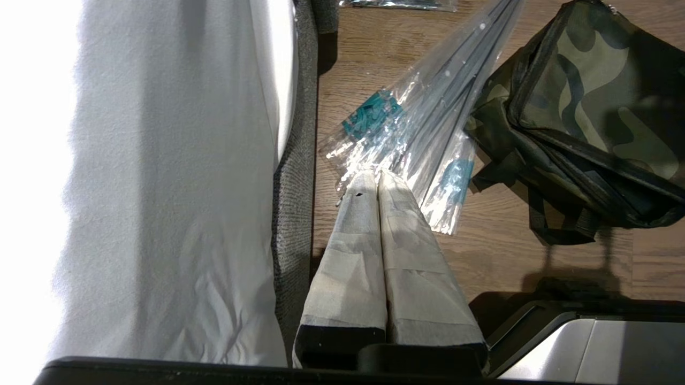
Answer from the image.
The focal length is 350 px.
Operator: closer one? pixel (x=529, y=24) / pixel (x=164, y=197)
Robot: pixel (x=164, y=197)
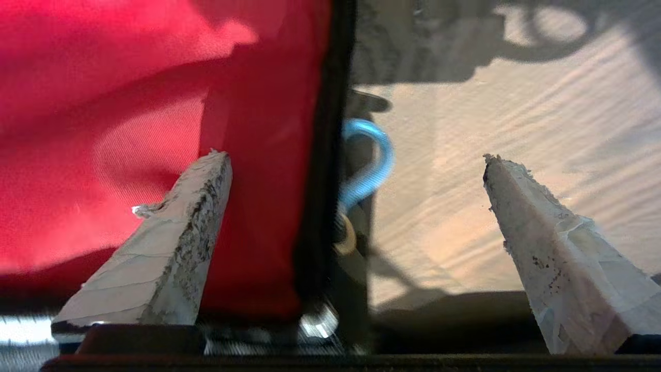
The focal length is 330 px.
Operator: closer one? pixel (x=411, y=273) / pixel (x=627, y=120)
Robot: pixel (x=627, y=120)
